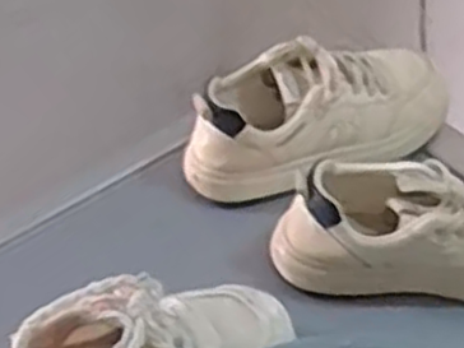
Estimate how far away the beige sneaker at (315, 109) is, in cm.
77.6
